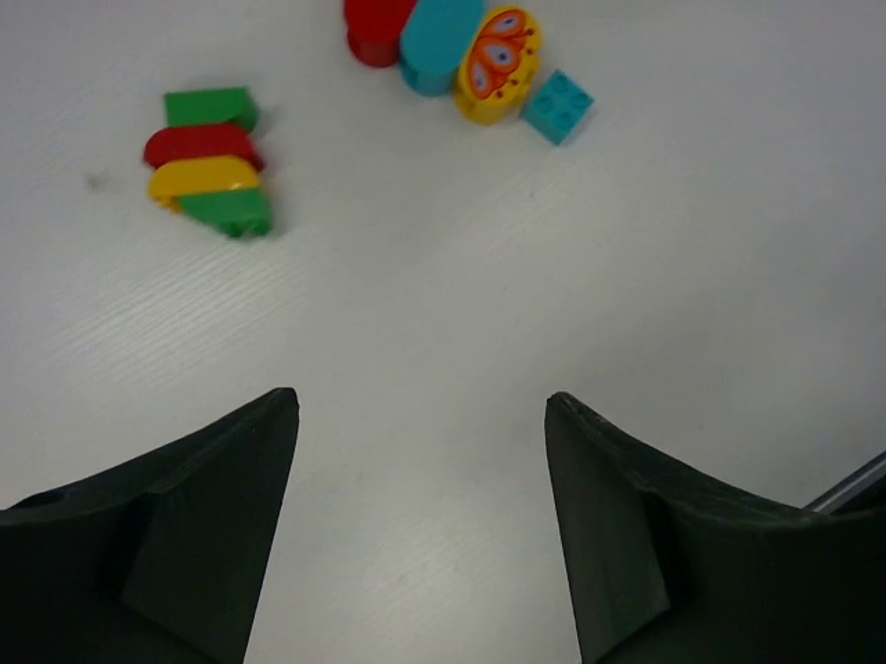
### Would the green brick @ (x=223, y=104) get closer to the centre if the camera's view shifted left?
yes

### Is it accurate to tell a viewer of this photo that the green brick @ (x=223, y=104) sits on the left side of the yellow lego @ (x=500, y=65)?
yes

